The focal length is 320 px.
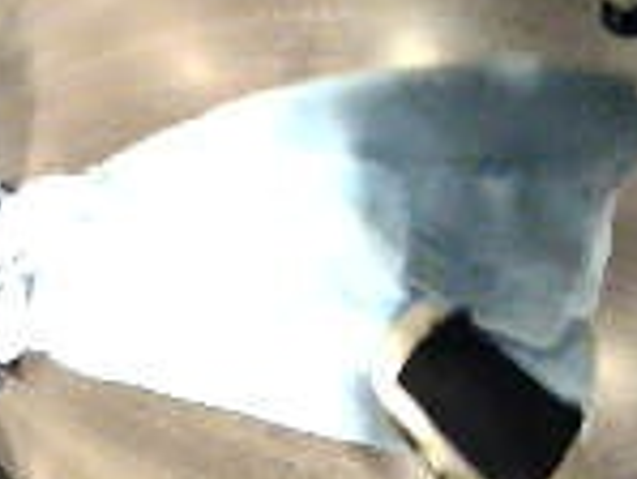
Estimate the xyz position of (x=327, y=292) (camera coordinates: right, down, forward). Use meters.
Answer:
(0.004, 0.023, 0.139)

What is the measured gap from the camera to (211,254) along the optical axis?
0.503 feet

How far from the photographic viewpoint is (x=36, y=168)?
0.206m

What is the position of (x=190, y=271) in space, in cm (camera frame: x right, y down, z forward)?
(-6.5, 1.5, 15.5)

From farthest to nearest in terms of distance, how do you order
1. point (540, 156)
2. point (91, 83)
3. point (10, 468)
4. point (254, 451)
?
point (10, 468) > point (91, 83) > point (254, 451) > point (540, 156)

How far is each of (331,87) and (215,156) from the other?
6.3 centimetres

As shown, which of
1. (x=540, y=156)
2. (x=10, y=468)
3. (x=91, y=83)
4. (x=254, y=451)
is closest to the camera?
(x=540, y=156)

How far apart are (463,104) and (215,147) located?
0.114 meters

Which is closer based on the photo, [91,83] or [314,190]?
[314,190]

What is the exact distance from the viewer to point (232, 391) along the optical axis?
0.145m

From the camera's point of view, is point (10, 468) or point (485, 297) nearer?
point (485, 297)

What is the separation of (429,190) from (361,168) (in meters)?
0.029

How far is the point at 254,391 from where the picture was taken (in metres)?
0.143

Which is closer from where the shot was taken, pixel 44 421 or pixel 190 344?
pixel 190 344

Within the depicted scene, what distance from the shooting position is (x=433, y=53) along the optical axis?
13.9cm

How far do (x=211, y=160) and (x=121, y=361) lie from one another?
129 millimetres

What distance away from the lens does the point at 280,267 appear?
14.5 cm

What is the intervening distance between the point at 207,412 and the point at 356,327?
0.102m

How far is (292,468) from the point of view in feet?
0.471

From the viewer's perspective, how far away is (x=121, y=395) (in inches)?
6.88

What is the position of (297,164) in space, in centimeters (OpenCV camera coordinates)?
(-0.9, -3.4, 14.7)

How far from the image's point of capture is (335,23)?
5.94 inches

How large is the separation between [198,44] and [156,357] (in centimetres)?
18.2
